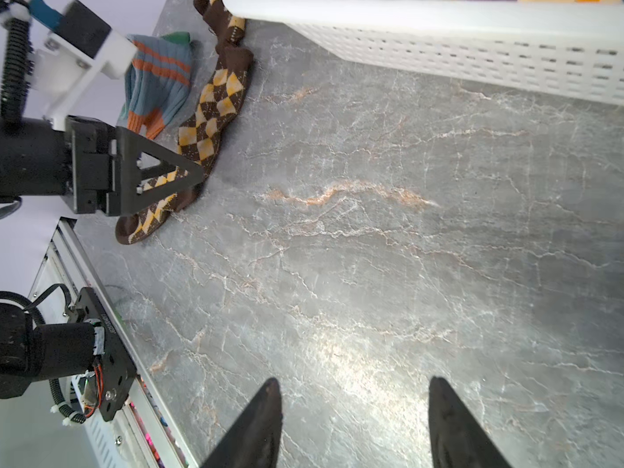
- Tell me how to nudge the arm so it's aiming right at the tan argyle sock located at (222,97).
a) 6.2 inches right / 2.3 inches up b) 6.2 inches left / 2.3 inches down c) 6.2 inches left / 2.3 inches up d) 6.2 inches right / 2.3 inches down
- c
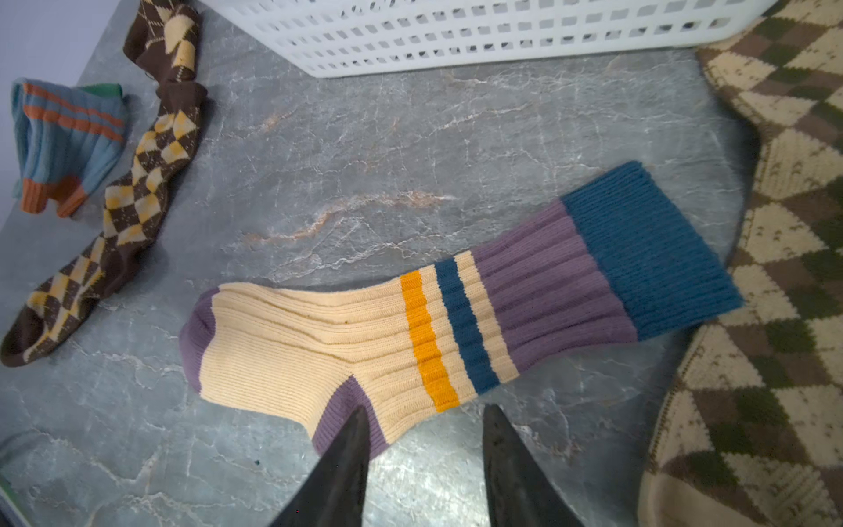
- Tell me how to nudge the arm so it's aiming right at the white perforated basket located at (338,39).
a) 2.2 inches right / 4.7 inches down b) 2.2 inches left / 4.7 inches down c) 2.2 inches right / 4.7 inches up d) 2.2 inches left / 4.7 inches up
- d
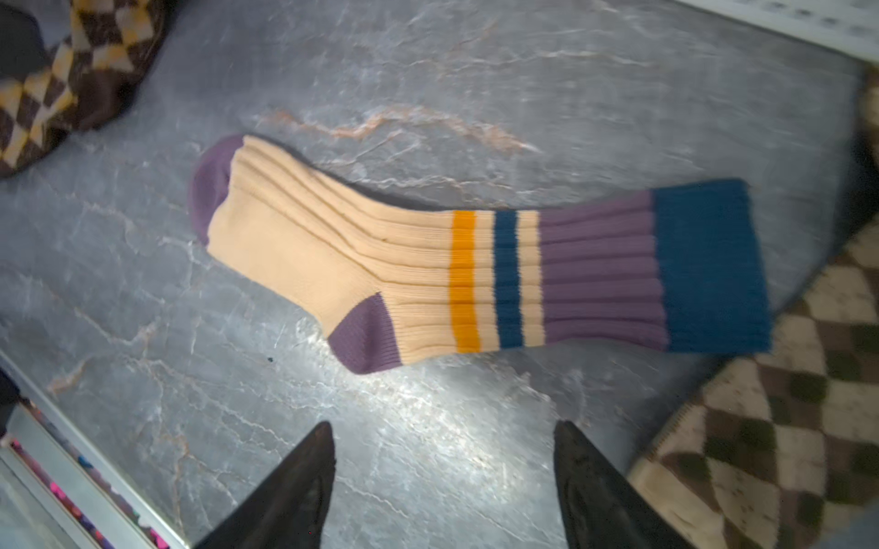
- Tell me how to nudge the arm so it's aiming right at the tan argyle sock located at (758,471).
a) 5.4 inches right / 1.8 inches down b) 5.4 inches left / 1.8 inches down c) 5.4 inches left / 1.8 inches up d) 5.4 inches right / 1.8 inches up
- a
